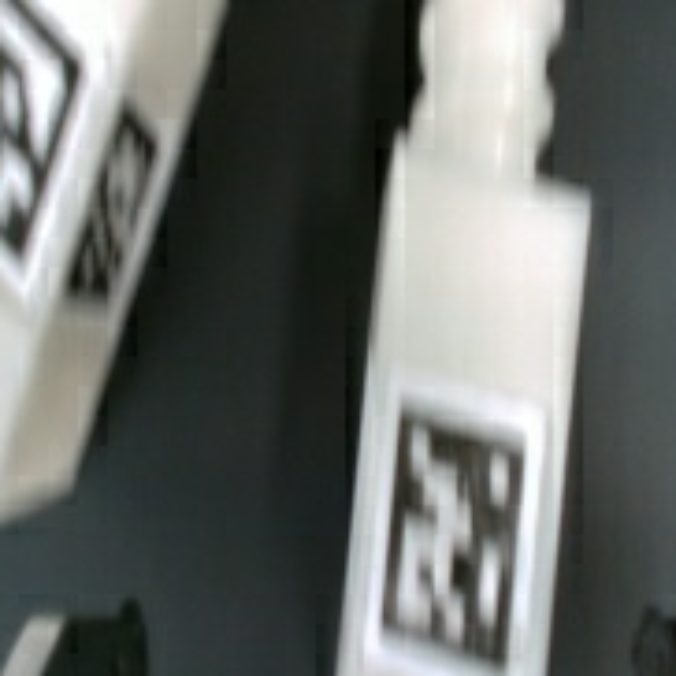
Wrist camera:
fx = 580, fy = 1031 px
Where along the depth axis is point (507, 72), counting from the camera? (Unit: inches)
about 3.6 in
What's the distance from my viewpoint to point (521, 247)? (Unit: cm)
about 8.7 cm
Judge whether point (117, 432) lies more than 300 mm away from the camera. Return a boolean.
false
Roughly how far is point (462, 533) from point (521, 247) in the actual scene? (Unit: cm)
about 2.6 cm
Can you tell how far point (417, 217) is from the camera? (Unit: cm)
about 8.7 cm
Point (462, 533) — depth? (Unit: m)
about 0.087 m
